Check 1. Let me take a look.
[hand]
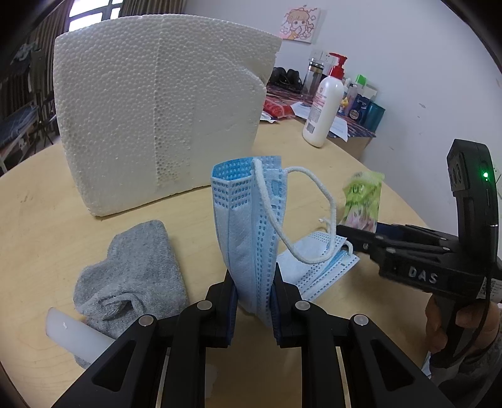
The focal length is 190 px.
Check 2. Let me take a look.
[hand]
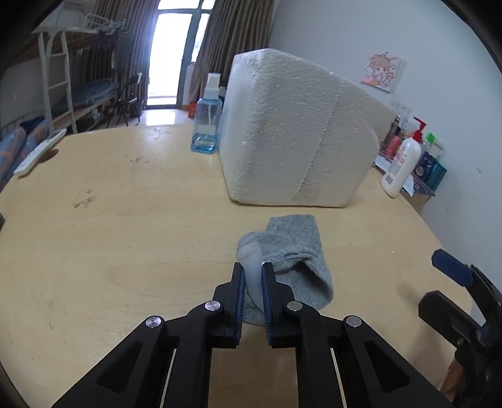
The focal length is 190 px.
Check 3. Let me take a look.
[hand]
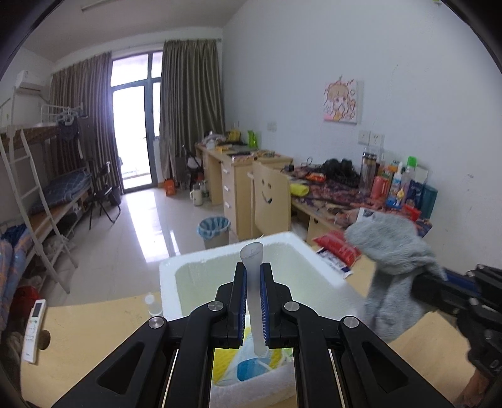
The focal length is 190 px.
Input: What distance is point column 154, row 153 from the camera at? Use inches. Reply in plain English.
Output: Somewhere near 117.8 inches.
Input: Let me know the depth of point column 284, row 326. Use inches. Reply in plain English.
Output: Depth: 2.7 inches.
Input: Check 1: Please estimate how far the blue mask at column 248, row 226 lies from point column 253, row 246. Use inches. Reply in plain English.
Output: The distance is about 0.4 inches.
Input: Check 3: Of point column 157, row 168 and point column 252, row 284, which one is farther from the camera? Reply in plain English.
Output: Point column 157, row 168, I'd say.
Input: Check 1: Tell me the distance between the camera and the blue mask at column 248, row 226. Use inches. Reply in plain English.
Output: The blue mask at column 248, row 226 sits about 2.9 inches away.
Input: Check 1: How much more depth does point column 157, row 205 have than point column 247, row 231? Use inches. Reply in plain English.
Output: Just about 3.6 inches.
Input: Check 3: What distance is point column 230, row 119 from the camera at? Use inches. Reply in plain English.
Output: Point column 230, row 119 sits about 110.5 inches away.
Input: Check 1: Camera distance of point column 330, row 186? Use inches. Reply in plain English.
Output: Depth: 10.0 inches.
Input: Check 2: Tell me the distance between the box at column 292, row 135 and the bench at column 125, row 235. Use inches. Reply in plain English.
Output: I'd say 7.0 inches.
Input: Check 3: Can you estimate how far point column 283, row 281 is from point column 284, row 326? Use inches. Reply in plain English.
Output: Around 7.5 inches, point to point.
